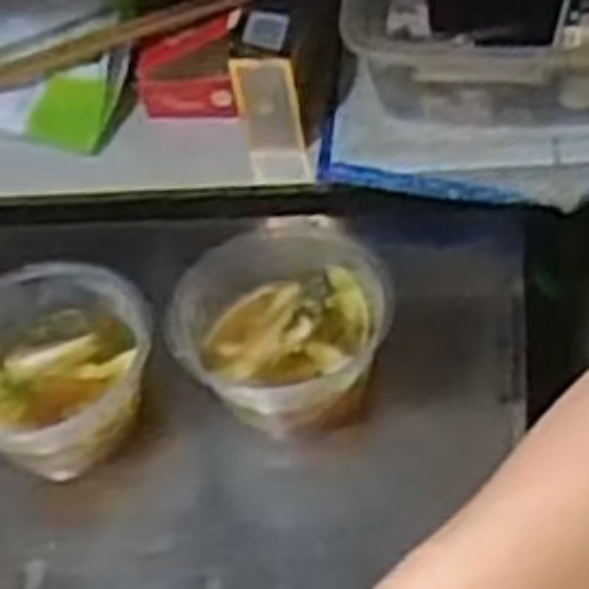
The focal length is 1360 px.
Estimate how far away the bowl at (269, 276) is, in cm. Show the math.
Edges: (164, 324), (390, 324)
Actual size ≈ 15.0 cm
Apparent size = 390 − 164 = 226 px
Depth = focal length × actual size ÷ apparent size = 1360 × 15.0 ÷ 226 = 90.3 cm
